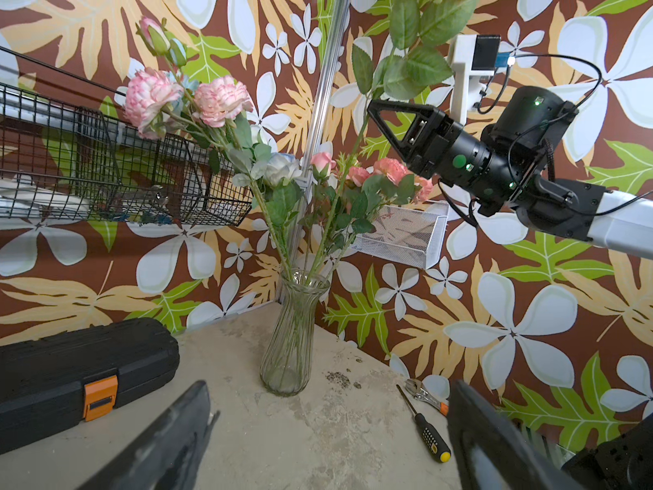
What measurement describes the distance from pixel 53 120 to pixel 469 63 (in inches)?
21.01

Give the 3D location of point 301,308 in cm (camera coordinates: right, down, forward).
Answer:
(-4.7, 11.2, 51.9)

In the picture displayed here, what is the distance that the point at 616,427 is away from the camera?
21.23 inches

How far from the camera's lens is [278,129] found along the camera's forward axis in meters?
0.757

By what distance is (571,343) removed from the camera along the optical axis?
1.863 ft

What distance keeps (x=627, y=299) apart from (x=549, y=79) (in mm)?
440

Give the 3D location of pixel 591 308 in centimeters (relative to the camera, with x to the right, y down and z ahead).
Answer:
(53.5, 12.1, 54.8)

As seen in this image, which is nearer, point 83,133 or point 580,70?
point 83,133

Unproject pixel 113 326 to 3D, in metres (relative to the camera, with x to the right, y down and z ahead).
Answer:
(-0.382, 0.136, 0.497)

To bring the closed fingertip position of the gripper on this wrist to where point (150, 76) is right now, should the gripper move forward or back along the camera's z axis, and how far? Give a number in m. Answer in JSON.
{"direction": "forward", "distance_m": 0.182}

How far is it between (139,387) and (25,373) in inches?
5.33

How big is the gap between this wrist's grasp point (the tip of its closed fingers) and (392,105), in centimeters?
32.2

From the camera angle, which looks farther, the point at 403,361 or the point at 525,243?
the point at 403,361

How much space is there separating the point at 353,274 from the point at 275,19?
2.135ft

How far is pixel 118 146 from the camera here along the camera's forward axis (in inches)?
18.14

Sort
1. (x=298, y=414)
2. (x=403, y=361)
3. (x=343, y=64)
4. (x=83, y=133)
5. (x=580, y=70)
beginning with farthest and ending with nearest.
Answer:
(x=343, y=64) → (x=403, y=361) → (x=580, y=70) → (x=298, y=414) → (x=83, y=133)

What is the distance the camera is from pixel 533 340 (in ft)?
1.975

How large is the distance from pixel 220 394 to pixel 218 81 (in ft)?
1.567

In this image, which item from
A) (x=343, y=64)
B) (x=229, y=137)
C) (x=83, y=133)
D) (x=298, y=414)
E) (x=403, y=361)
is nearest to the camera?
(x=229, y=137)

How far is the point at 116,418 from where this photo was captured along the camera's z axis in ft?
1.352

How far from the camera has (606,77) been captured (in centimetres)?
51.7

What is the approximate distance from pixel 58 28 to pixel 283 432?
0.645 meters

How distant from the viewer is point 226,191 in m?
0.677

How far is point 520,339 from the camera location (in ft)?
2.020

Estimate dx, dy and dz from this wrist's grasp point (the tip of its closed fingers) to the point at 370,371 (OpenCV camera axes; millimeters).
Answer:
(109, 245, 587)

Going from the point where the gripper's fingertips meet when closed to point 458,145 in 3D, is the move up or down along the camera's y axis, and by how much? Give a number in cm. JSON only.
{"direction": "up", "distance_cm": 16.0}
